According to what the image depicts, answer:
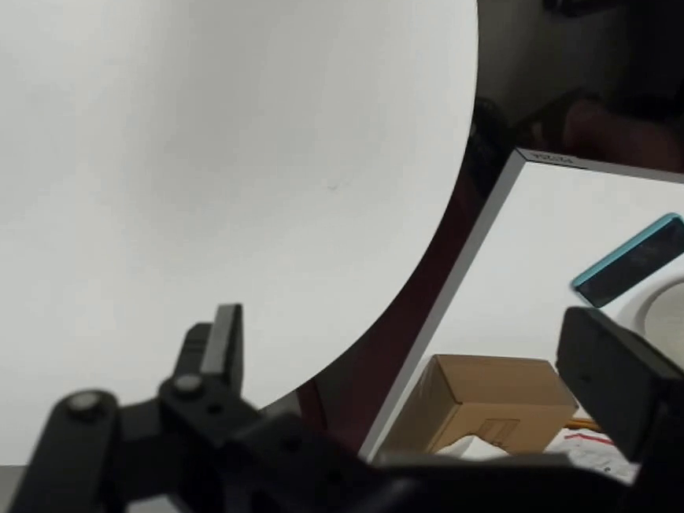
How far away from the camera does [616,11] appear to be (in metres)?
1.41

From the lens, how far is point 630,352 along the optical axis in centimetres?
13.7

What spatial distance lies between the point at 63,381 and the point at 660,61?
1.54 m

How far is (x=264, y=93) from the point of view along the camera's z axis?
509mm

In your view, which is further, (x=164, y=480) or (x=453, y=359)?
(x=453, y=359)

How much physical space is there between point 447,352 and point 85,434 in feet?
2.36

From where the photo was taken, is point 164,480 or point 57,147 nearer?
point 164,480

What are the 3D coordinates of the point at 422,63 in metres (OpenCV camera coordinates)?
(0.070, -0.172, 0.524)

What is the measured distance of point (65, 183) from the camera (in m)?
0.52

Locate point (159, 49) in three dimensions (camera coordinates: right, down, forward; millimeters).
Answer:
(-152, -171, 470)

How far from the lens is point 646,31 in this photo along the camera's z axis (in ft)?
4.79

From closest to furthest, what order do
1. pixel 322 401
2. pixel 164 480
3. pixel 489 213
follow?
1. pixel 164 480
2. pixel 489 213
3. pixel 322 401

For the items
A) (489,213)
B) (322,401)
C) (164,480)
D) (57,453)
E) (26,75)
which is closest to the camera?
(57,453)

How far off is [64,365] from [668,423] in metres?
0.69

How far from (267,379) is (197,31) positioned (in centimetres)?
44.4

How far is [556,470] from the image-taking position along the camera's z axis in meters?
0.10

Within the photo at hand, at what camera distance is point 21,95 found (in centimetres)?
47.0

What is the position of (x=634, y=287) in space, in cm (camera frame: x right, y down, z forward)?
(37.2, 4.0, 77.5)

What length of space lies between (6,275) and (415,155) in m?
0.44

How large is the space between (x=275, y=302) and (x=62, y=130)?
0.965 feet

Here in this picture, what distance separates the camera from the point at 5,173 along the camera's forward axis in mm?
506

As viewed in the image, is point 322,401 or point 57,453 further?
point 322,401

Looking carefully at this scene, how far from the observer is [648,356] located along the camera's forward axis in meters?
0.14
